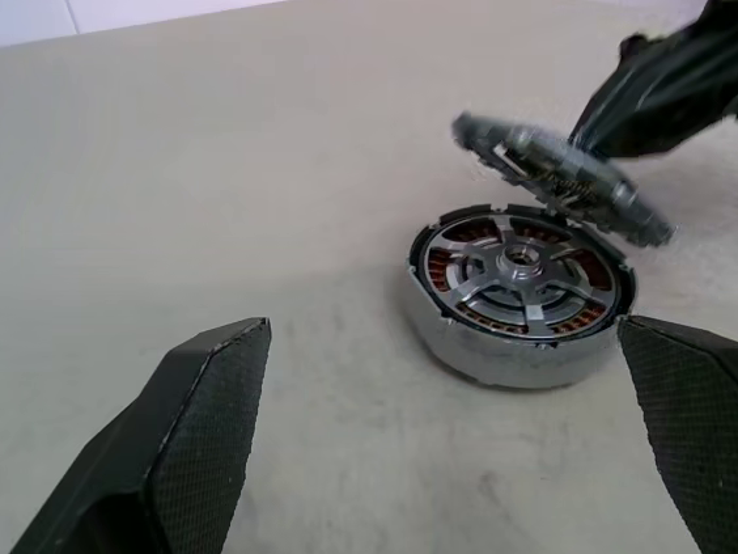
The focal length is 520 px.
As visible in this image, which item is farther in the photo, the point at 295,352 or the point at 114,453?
the point at 295,352

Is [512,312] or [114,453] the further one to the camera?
[512,312]

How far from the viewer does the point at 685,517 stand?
0.078m

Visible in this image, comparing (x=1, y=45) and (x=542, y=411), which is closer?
(x=542, y=411)

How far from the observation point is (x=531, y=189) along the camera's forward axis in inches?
7.10

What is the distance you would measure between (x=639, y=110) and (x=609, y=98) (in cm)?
1.0

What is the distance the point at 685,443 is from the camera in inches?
3.12

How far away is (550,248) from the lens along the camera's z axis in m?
0.193

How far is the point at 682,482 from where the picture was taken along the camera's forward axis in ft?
0.261

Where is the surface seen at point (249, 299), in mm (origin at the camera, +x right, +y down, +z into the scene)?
(-49, 9, 211)

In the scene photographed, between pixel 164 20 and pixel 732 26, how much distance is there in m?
0.580

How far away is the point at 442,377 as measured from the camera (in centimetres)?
17.8

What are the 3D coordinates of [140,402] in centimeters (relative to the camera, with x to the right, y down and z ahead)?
(-3.0, 1.6, 6.7)

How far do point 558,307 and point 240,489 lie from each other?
0.416 ft

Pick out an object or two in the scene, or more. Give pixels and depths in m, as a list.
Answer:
- motor housing (501,360): 0.163 m
- spoked rotor (526,261): 0.188 m
- lid (560,178): 0.163 m

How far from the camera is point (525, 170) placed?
0.170 m

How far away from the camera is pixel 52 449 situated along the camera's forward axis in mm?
159

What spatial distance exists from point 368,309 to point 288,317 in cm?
3.1
